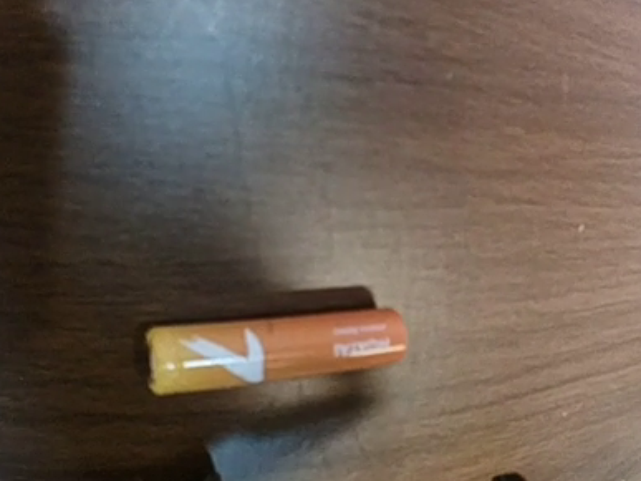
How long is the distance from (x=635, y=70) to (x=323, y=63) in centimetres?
8.3

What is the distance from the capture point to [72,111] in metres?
0.07

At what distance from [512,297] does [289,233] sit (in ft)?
0.18

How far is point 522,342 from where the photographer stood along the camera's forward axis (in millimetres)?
124

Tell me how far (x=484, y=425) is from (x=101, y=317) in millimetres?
92

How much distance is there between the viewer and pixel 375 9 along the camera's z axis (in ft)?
0.28

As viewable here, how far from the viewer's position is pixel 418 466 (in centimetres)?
12.1

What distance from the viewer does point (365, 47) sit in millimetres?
86

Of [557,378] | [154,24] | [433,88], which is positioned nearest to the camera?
[154,24]

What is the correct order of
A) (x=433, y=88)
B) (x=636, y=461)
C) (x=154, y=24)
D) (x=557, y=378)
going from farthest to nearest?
(x=636, y=461)
(x=557, y=378)
(x=433, y=88)
(x=154, y=24)

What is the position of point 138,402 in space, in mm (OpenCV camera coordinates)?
(-30, 27, 87)

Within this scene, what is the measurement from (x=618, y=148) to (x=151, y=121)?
106mm

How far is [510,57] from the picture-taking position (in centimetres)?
9.9

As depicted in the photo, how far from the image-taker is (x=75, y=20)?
0.07 m

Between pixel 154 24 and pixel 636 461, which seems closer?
pixel 154 24

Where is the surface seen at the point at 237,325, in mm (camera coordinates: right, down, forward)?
(-13, 13, 85)

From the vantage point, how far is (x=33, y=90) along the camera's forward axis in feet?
0.22

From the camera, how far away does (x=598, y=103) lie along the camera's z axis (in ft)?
0.37

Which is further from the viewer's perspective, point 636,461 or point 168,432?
point 636,461

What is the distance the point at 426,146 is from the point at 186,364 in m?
0.06

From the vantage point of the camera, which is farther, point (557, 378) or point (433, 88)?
point (557, 378)

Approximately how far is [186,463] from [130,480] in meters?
0.01

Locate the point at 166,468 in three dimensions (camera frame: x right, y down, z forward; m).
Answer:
(-0.028, 0.041, 0.093)
